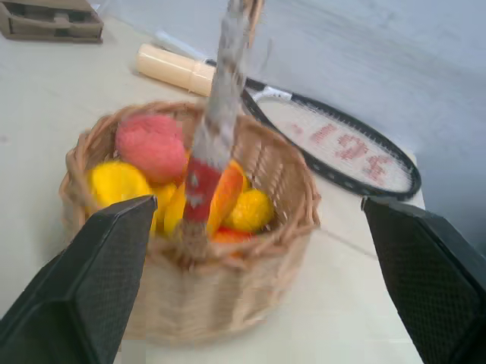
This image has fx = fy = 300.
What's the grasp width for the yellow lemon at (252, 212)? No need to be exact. Approximately 3 cm.
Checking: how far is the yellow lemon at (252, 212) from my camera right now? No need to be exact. Approximately 28 cm.
